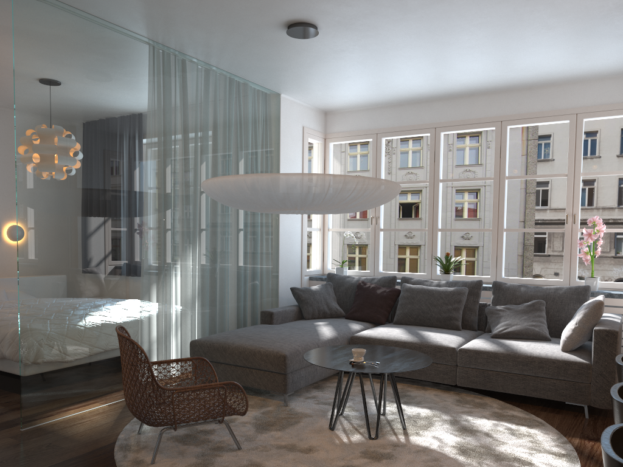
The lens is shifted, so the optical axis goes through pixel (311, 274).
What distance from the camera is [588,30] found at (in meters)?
3.91

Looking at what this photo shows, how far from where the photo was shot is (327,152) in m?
6.52

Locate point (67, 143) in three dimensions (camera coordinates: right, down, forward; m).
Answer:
(-1.64, -0.88, 3.63)

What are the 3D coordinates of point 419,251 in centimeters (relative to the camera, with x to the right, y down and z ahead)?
(1273, -265, 6343)

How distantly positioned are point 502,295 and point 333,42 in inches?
104

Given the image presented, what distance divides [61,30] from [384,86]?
3029mm

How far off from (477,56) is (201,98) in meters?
2.37

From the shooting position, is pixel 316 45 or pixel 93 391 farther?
pixel 316 45

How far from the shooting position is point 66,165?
3.63 meters

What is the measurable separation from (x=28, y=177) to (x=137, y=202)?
2.85 ft

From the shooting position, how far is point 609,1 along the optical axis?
3437 mm

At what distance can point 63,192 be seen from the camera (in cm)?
362

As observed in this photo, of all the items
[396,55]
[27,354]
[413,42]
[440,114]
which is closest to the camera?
[27,354]

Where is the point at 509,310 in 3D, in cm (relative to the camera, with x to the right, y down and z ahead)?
(174, 32, 472)

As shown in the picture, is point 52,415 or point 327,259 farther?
point 327,259

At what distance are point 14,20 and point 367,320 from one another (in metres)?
3.71

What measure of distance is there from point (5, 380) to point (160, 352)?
1241 mm

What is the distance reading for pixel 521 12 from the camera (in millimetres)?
3620

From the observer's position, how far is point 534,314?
4.60 m

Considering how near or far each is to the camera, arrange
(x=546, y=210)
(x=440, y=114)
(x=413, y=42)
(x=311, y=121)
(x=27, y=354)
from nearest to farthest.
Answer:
(x=27, y=354), (x=413, y=42), (x=440, y=114), (x=311, y=121), (x=546, y=210)

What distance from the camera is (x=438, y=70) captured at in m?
4.86

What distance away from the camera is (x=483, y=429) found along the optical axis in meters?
3.54

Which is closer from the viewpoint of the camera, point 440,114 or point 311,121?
point 440,114
